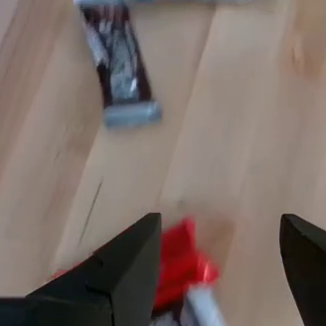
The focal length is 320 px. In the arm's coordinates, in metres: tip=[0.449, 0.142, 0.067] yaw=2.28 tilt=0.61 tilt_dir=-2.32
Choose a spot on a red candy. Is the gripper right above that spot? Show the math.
Red candy: at (177, 270)
Where the gripper would land: (227, 242)
Error right in the picture ≈ -0.025 m
Error up in the picture ≈ -0.013 m
Picture right, in the arm's axes = (cos(yaw), sin(yaw)) = (cos(2.28), sin(2.28)) = (-0.651, 0.759)
Picture up, in the arm's axes = (-sin(yaw), cos(yaw)) = (-0.759, -0.651)
Move = error right × picture right + error up × picture up = -0.025 × (-0.651, 0.759) + (-0.013) × (-0.759, -0.651) = (0.026, -0.011) m
Target = tip + move = (0.449, 0.142) + (0.026, -0.011) = (0.475, 0.131) m
Length of the move = √(0.026² + (-0.011)²) = 0.028 m
Lined up (within 0.02 m)? 0.028 ≥ 0.02, so no
